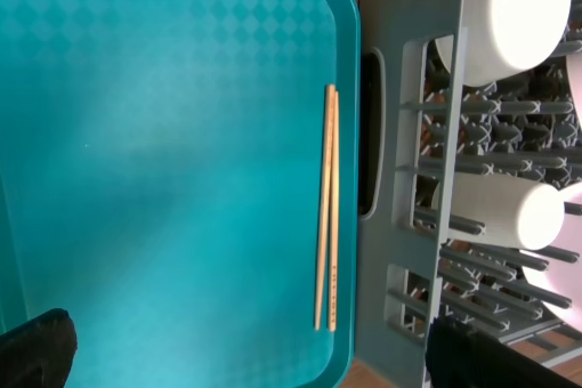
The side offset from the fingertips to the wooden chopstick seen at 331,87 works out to 72 millimeters to the right.
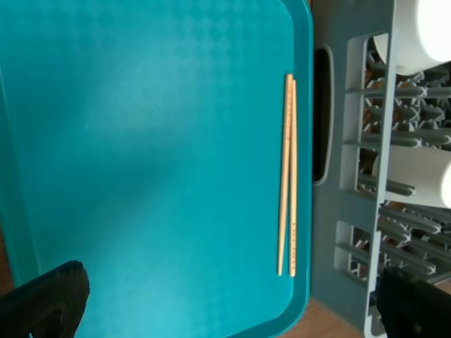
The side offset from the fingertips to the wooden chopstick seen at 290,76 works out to 63 millimeters to the right.
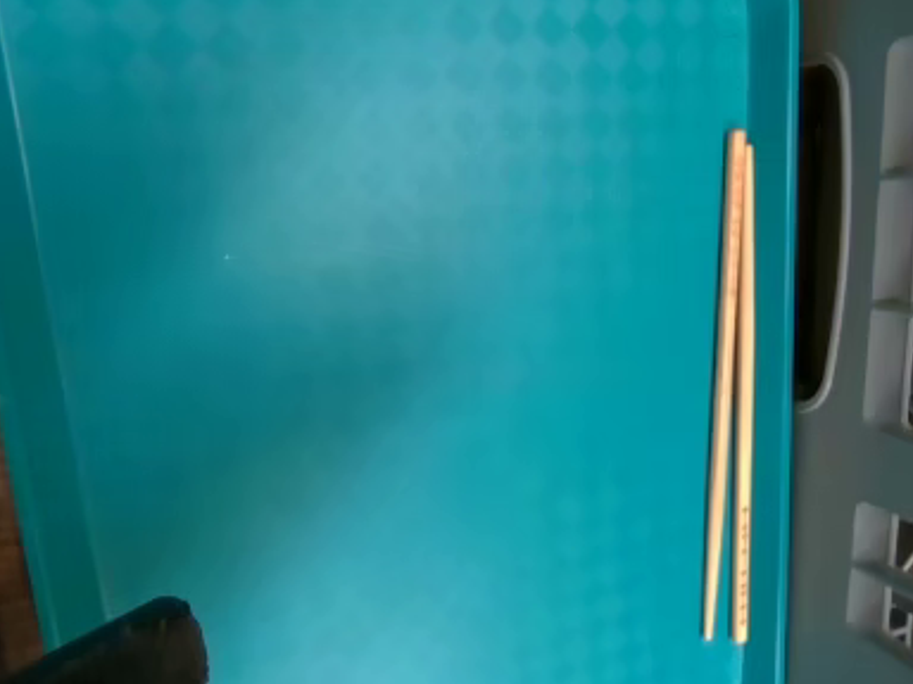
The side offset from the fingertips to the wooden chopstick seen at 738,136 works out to 72 millimeters to the right.
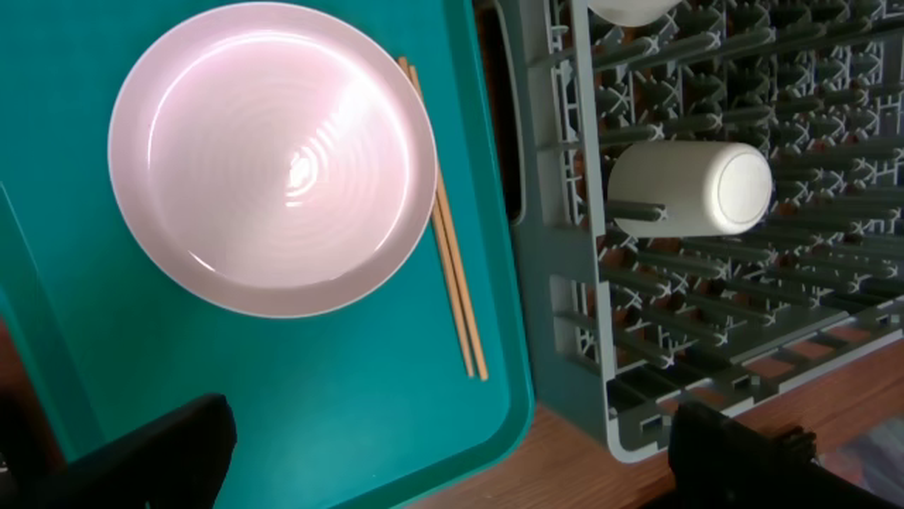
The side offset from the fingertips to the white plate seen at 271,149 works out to 113 millimeters to the left.
